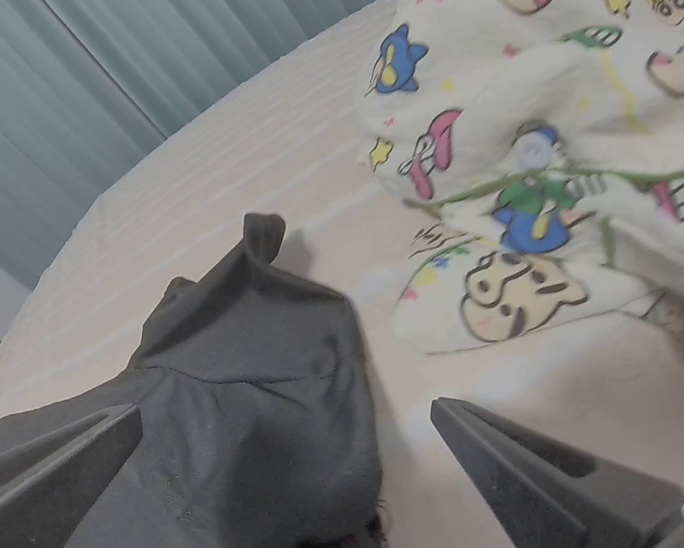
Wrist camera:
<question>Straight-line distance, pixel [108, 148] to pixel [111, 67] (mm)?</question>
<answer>Looks like 402 millimeters.</answer>
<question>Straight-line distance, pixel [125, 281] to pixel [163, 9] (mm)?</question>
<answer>Looks like 1281 millimeters.</answer>
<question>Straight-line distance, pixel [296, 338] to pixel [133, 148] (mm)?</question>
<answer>Looks like 1583 millimeters.</answer>
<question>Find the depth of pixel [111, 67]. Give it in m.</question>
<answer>About 0.968 meters.</answer>
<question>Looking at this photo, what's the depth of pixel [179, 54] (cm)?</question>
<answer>The depth is 103.1 centimeters.</answer>
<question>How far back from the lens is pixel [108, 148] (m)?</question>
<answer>About 1.201 meters.</answer>
